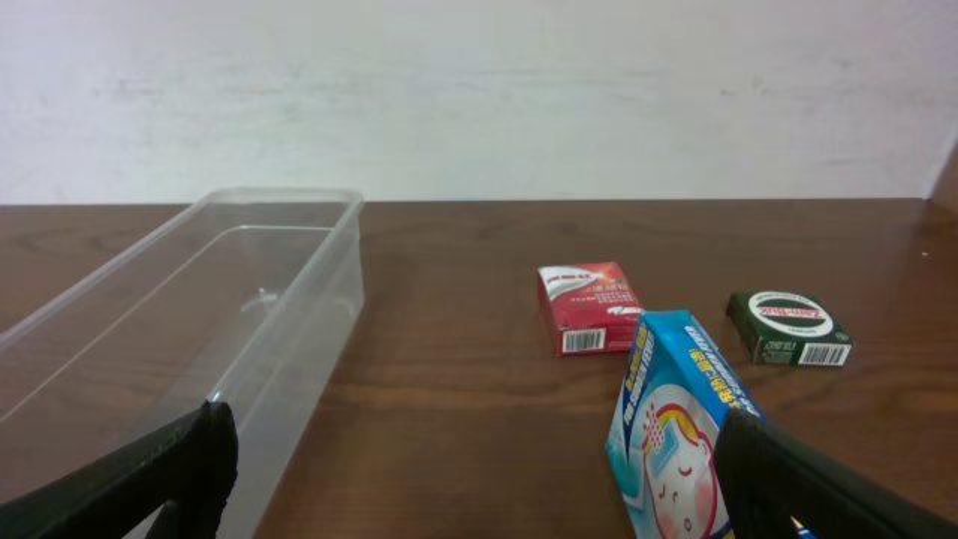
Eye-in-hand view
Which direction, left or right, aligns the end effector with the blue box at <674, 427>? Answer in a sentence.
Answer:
The blue box at <674, 427> lies to the gripper's right.
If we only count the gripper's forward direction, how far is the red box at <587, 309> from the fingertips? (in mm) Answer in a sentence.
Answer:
Along the gripper's pointing direction, the red box at <587, 309> lies ahead of the fingertips by 240 mm.
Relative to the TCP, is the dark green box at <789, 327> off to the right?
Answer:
yep
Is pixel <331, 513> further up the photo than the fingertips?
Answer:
Nope.
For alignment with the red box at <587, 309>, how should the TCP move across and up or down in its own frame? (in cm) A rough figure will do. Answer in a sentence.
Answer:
To center the red box at <587, 309> on the tool axis, the gripper moves 8 cm to the right and 10 cm down.
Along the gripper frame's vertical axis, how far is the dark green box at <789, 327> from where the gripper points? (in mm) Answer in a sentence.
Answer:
The up/down move of the end effector in its own frame that lines it up with the dark green box at <789, 327> is 110 mm down.
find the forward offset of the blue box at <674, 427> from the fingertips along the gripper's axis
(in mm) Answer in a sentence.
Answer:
Ignoring sideways offset, the blue box at <674, 427> is ahead of the fingertips along the tool axis by 87 mm.
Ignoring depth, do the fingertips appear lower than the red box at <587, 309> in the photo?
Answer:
Yep.
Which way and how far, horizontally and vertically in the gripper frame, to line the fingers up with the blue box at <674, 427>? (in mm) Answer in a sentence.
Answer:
The sideways and vertical offset from the gripper's axis to the blue box at <674, 427> is 84 mm to the right and 76 mm down.
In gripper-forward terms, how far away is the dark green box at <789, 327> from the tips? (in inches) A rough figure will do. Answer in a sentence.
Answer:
The approach-axis offset between the TCP and the dark green box at <789, 327> is 9 in.
